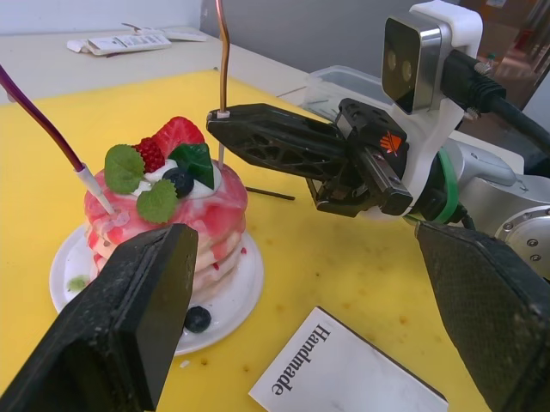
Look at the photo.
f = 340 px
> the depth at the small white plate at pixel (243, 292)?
around 20cm
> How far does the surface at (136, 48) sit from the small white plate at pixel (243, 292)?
around 54cm
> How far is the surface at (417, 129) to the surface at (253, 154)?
around 9cm
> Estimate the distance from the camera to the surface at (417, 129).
around 18cm
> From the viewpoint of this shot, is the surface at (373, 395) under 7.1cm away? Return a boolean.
false
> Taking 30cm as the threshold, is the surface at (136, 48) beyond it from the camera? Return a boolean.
true
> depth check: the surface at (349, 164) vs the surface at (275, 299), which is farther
the surface at (275, 299)
